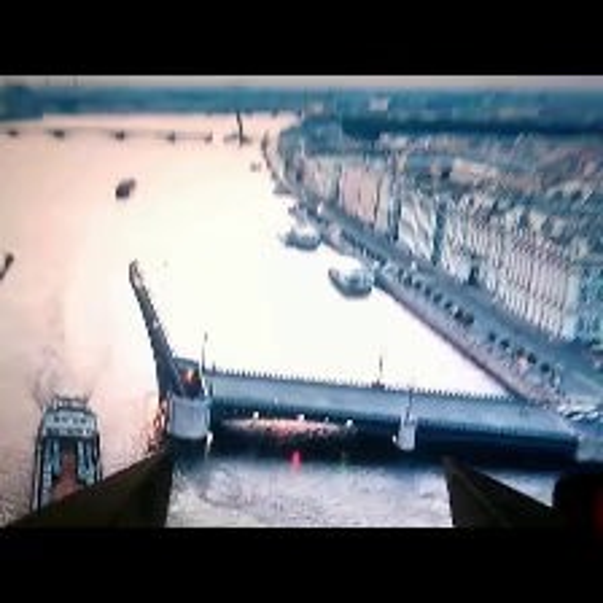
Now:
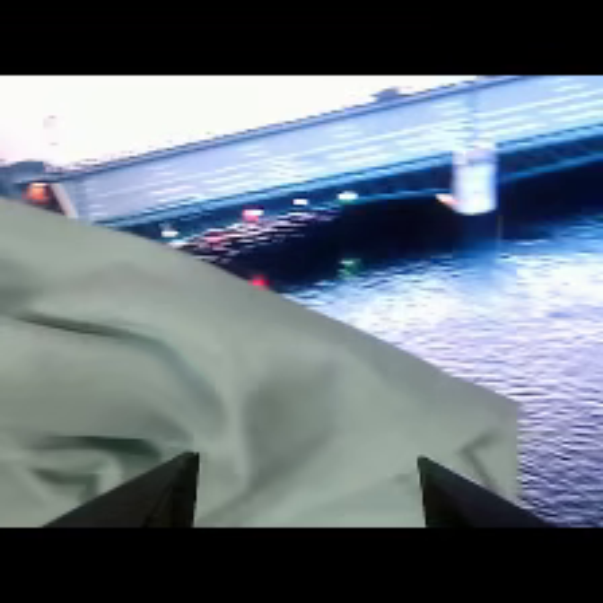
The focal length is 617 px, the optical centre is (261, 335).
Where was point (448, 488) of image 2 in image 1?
on the gripper
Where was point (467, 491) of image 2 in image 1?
on the gripper
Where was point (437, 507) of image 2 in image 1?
on the gripper
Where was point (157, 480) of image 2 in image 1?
on the gripper
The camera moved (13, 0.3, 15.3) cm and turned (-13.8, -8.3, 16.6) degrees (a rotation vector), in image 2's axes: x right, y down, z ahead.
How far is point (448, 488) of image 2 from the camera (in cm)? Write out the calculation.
Same point in image 1: it moves with the camera, so can't triangulate
Depth by eye ~ 13.7 cm
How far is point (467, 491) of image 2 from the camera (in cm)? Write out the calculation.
Same point in image 1: it moves with the camera, so can't triangulate
Depth by eye ~ 13.4 cm
